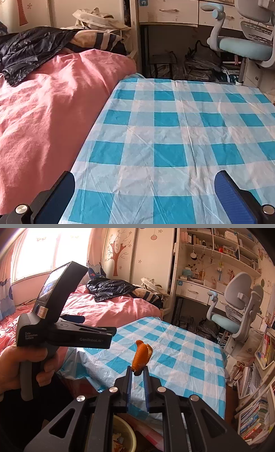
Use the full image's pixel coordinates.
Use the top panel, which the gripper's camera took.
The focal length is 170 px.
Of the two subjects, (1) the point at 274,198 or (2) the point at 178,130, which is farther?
(2) the point at 178,130

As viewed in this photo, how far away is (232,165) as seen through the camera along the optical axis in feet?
0.84

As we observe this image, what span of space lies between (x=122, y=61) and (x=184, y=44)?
45.01 inches

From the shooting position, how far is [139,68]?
133.1 cm

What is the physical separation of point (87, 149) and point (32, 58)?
51.9cm

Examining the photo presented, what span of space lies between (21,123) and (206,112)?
418mm

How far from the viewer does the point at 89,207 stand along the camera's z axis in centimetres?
20.6

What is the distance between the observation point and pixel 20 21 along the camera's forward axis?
1080 mm

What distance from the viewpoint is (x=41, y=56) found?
0.60 metres

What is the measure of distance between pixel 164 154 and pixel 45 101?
11.43 inches

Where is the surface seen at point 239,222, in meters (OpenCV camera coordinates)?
(0.054, 0.057, 0.066)

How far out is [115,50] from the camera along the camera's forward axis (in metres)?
0.85

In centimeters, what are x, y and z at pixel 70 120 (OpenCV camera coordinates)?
(-14.3, 1.6, 35.6)

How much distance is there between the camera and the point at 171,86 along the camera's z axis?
1.725ft

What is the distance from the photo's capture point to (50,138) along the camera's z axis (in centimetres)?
29.1

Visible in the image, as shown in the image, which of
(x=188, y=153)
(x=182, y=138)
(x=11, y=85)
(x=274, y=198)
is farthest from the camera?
(x=11, y=85)

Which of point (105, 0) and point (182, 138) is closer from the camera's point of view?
point (182, 138)
